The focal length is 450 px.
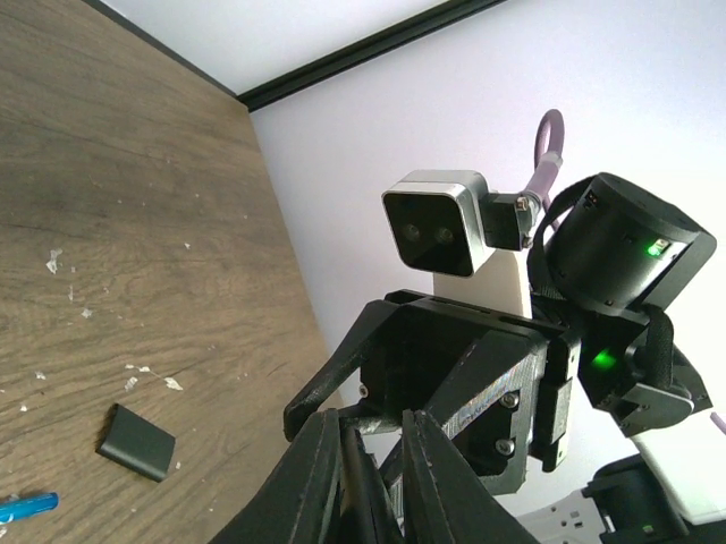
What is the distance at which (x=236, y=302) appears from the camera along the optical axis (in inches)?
22.40

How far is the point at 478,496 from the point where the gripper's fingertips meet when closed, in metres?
0.039

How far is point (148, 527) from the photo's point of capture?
0.336 m

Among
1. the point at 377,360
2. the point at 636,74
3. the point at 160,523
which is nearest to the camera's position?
the point at 377,360

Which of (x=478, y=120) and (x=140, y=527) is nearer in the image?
(x=140, y=527)

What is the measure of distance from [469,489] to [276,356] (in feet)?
1.924

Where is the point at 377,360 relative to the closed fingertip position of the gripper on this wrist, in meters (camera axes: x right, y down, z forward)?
(0.004, 0.006, 0.119)

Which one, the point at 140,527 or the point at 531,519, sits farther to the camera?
the point at 531,519

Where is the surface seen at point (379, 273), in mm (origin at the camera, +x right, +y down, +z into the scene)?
(22, -4, 843)

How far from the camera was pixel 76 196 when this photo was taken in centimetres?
37.4

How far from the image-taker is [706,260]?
239mm

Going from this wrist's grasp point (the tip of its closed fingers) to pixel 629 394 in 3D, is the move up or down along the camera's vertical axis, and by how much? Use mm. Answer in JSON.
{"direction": "down", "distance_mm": 33}

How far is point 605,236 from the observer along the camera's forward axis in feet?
0.744

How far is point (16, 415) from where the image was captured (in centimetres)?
27.3

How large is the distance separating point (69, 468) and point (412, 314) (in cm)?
25.8

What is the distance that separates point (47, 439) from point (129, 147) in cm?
30.1

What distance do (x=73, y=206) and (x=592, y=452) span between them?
2.769 ft

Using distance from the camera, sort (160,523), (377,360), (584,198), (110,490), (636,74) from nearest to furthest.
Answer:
(377,360) → (584,198) → (110,490) → (160,523) → (636,74)

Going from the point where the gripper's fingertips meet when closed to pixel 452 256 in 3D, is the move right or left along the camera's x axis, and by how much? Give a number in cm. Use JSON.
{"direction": "right", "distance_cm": 3.7}

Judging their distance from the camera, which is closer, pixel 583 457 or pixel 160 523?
pixel 160 523

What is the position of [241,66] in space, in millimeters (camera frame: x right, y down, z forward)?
(-219, -364, 765)

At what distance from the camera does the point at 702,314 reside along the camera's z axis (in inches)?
29.09

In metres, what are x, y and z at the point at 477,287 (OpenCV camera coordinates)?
(0.054, 0.006, 0.218)

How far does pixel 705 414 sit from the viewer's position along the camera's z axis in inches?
11.95

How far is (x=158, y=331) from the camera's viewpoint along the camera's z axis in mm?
416

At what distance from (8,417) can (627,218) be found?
37.1 cm

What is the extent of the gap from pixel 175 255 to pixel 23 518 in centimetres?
27.3
